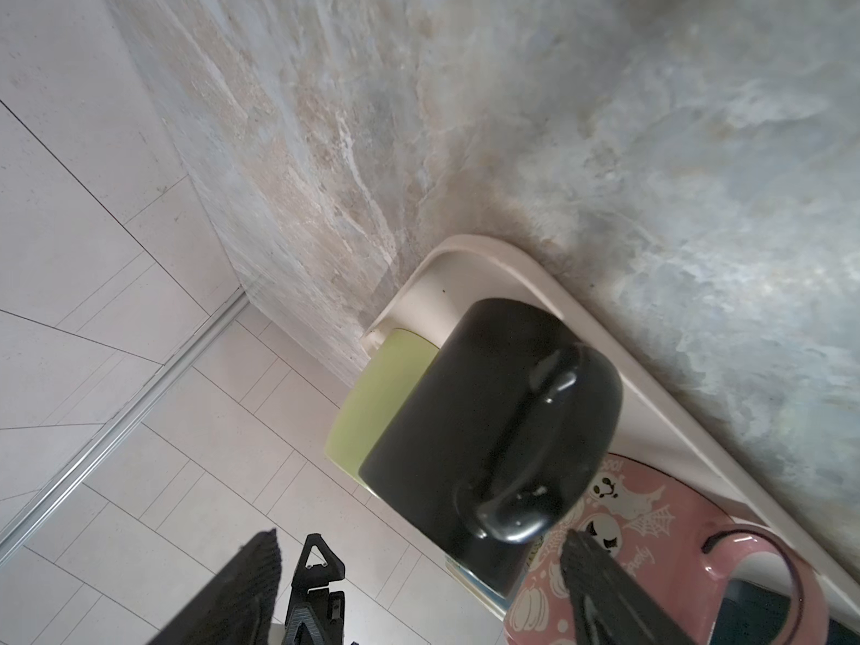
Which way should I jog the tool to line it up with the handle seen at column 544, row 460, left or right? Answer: right
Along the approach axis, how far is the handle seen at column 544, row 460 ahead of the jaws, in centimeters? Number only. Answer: 2.6
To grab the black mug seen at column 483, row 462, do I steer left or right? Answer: right
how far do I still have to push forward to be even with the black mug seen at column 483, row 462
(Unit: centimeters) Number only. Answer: 4.3
